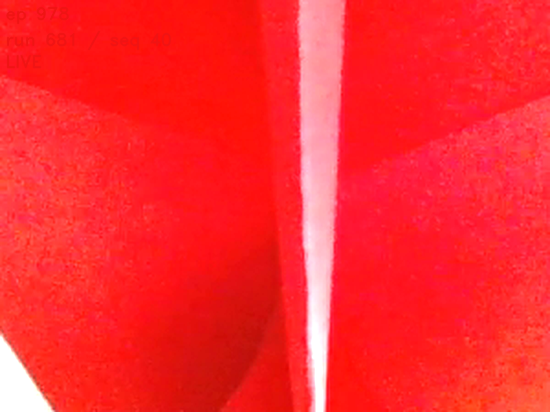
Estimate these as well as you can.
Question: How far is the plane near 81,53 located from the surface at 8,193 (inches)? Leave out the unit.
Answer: 0.6

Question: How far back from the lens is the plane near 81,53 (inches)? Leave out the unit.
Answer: 2.2

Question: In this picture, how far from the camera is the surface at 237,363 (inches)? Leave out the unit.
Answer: 2.6

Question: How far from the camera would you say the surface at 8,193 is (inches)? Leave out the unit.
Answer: 2.4

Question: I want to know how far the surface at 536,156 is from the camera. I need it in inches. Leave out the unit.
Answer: 2.4

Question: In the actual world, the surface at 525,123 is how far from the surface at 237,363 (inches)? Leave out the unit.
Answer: 1.3

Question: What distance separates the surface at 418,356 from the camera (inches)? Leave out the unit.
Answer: 2.8

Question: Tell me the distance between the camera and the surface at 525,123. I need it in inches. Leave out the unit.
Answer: 2.3

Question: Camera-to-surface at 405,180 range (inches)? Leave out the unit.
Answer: 2.4

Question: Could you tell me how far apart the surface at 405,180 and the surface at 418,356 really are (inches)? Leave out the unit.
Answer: 0.8

